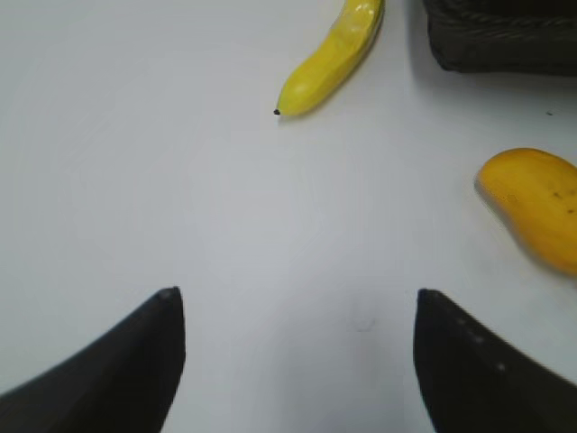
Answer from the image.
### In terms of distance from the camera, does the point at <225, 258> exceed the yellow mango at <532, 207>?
yes

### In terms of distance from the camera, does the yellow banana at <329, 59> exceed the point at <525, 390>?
yes

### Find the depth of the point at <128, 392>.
9 cm

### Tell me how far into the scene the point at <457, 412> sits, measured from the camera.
9 cm

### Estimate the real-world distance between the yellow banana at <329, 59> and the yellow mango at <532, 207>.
19 cm

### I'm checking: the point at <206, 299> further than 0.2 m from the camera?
yes

